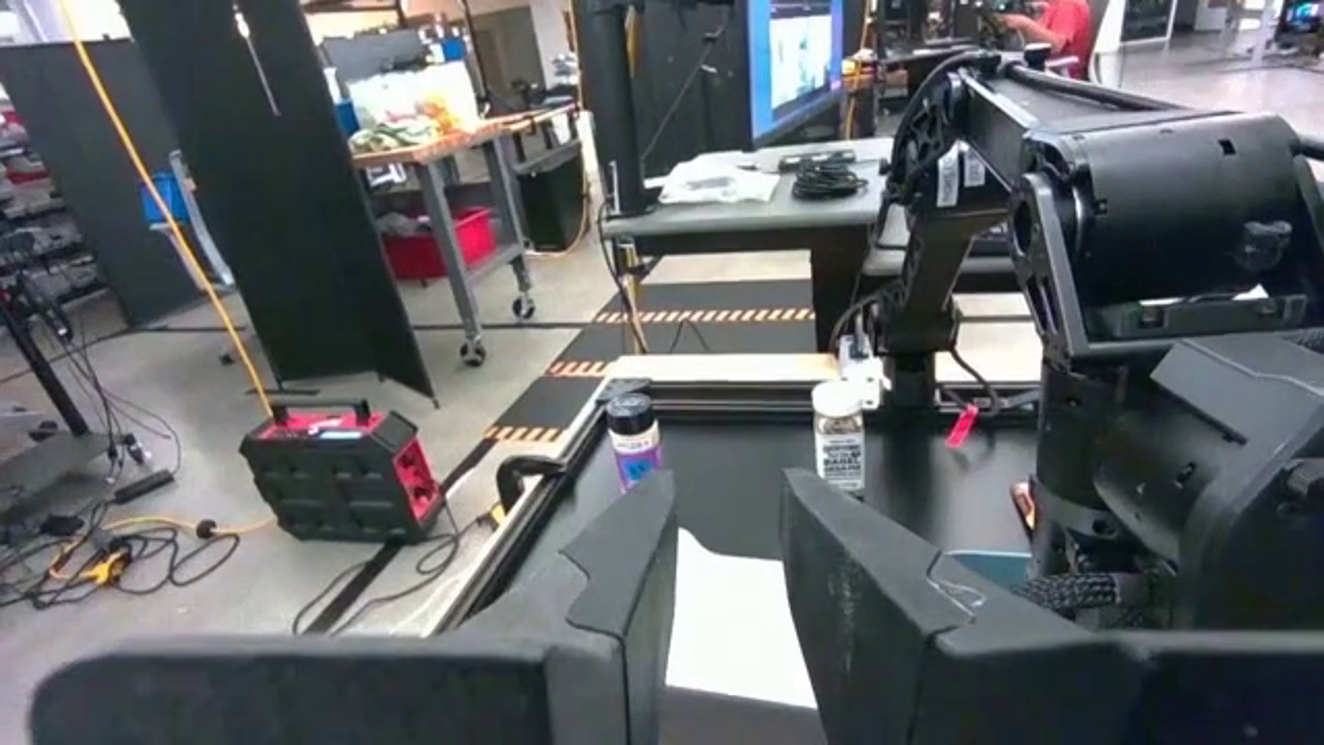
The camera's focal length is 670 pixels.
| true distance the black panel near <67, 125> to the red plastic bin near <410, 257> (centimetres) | 244.4 |
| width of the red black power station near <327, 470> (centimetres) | 56.2 |
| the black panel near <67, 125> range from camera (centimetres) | 379.4 |
